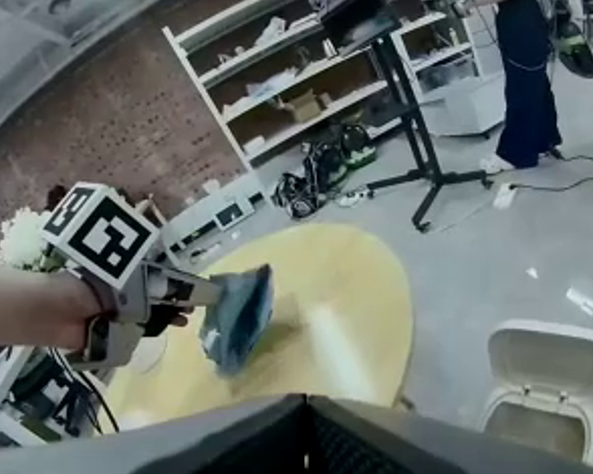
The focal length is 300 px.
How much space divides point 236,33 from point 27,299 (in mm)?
3531

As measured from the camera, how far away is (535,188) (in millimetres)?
1402

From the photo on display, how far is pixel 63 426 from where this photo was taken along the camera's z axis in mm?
1711

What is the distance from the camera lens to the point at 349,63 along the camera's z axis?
3254 millimetres

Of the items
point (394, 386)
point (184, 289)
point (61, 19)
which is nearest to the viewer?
point (394, 386)

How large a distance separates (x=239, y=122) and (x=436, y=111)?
2002mm

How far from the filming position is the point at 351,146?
282.2cm

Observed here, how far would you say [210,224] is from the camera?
11.928ft

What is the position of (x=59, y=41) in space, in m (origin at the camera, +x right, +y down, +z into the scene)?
(-2.433, -2.017, 2.395)

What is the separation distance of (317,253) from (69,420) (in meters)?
2.23

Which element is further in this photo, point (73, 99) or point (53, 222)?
point (73, 99)

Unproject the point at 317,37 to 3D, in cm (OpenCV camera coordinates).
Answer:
(21.8, -217.4, 300.0)

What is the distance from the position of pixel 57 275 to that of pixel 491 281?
53.54 inches

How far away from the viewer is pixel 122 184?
10.639 feet

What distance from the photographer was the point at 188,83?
119.94 inches

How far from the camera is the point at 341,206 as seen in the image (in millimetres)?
2380

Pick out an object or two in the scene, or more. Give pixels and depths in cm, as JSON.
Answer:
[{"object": "wrapper", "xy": [241, 311], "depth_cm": 38.2}, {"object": "bin", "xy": [549, 392], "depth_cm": 40.0}]

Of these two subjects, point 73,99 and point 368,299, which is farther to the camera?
point 73,99
